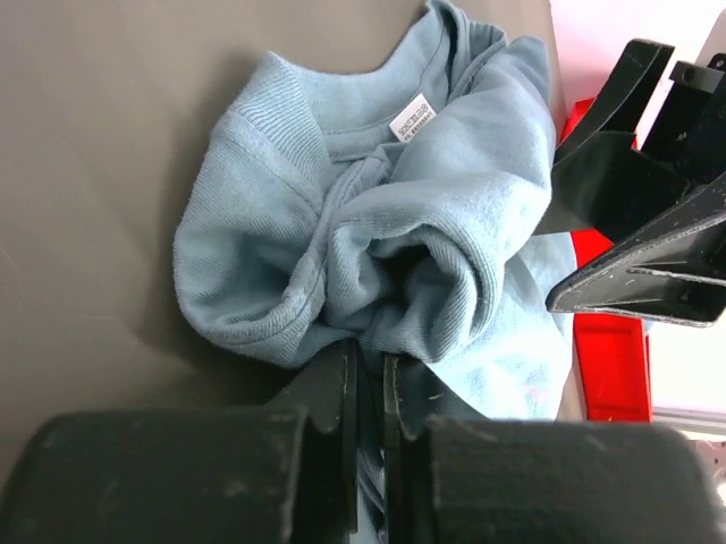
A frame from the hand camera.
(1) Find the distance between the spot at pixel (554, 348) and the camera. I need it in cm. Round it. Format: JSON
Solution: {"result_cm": 21}
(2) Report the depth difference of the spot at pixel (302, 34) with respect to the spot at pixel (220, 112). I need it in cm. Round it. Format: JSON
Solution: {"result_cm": 3}
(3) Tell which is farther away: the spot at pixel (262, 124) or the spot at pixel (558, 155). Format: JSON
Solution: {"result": "spot at pixel (558, 155)"}
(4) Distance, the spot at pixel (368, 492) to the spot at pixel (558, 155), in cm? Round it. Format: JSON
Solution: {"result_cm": 19}
